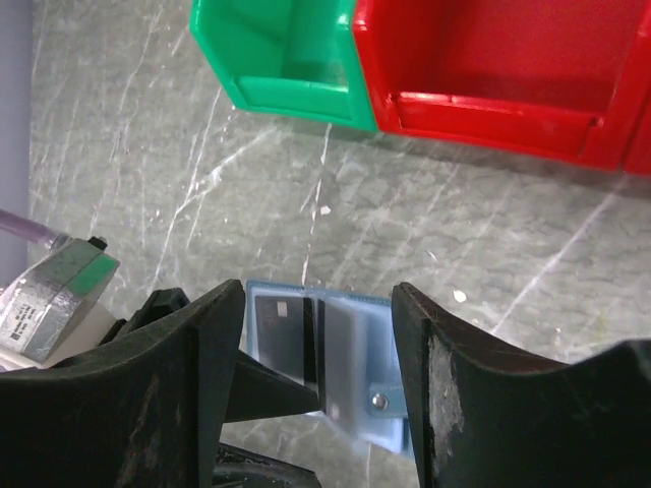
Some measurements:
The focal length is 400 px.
### need to line the fingers up with the green bin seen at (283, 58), which way, left or right? Tell me briefly.
Should be left.

### Given the gripper's current pointing direction, how far ahead of the fingertips is the green bin? Tell me briefly.
Around 21.7 cm forward.

